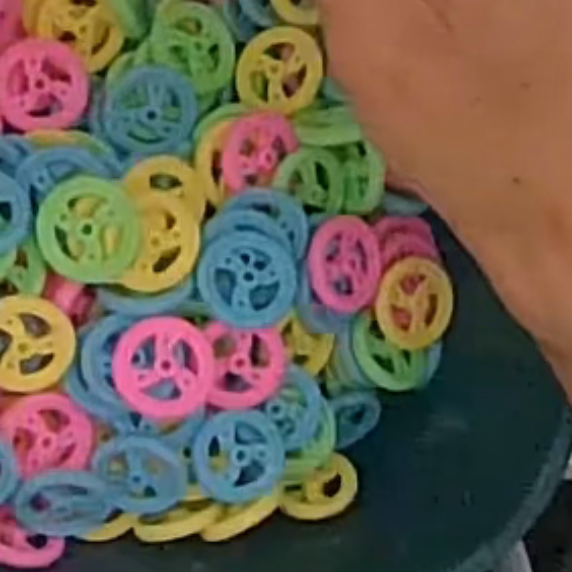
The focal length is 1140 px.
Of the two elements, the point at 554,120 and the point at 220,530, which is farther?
the point at 220,530

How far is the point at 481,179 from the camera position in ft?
0.890

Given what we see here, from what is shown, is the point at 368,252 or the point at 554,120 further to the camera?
the point at 368,252

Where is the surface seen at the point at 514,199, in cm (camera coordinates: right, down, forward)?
(5.3, -2.0, 27.2)

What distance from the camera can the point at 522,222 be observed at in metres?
0.275

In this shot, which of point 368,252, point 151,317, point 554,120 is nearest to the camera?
point 554,120

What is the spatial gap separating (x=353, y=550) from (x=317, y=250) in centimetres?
9.7

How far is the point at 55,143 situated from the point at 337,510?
0.147 m

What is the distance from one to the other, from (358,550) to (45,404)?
4.37 inches

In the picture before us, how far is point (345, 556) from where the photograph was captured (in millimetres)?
362

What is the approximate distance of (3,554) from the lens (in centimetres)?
33.7

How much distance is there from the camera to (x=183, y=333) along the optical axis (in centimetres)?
33.3

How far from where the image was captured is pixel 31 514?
1.110 ft

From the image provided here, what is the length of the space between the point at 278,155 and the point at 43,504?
131 mm

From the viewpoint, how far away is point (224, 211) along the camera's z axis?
35.0 cm

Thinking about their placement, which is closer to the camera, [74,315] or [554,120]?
[554,120]

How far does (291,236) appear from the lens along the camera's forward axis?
35.1 cm

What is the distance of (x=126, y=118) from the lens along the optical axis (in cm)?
36.0

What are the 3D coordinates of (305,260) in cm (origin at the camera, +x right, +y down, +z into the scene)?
(0.6, -0.8, 35.0)

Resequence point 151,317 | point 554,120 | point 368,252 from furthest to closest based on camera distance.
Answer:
point 368,252
point 151,317
point 554,120

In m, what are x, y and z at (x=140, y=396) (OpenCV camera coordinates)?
(-0.042, 0.032, 0.326)

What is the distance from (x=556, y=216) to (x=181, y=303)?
4.56 inches

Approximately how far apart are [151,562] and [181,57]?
6.35 inches
